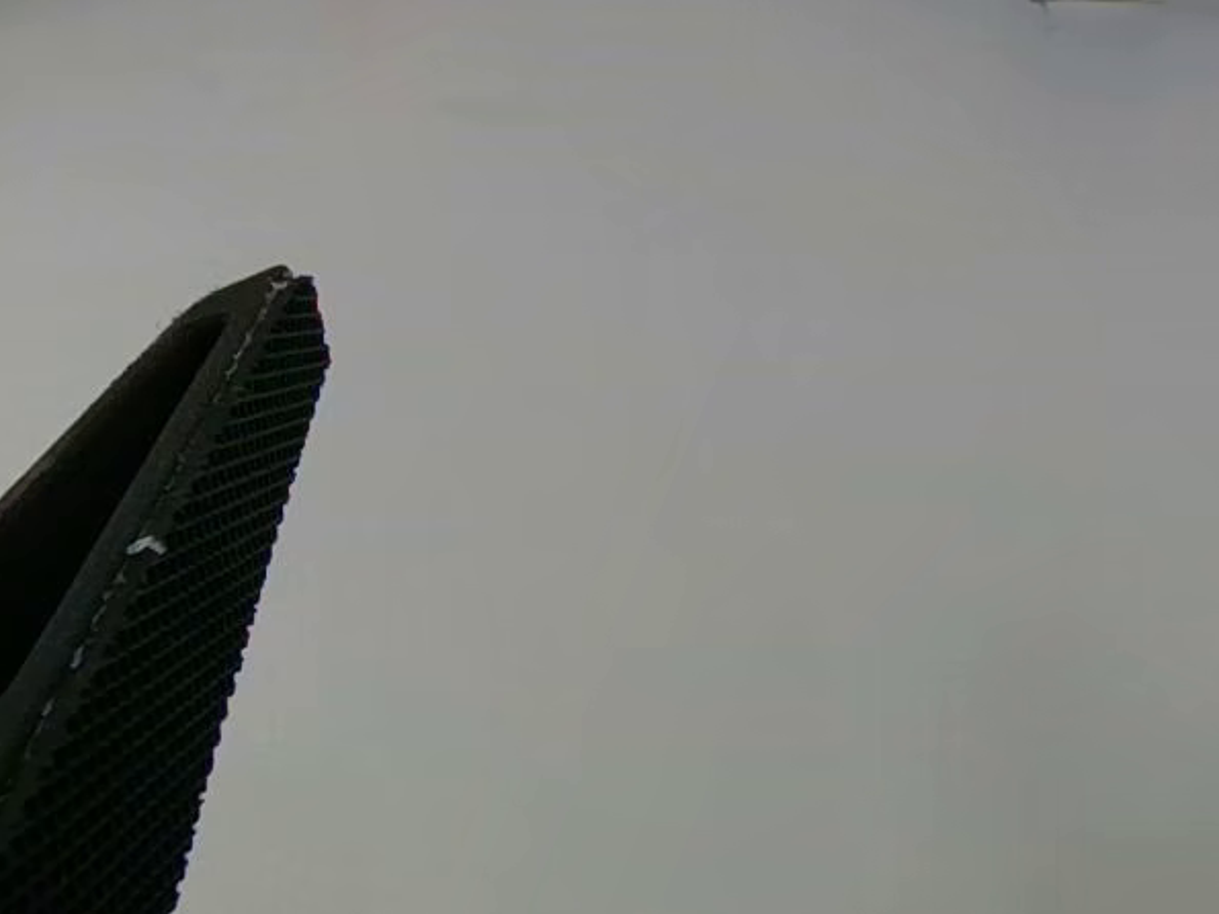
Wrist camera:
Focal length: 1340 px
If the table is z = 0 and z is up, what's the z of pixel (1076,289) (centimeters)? 0.0 cm.
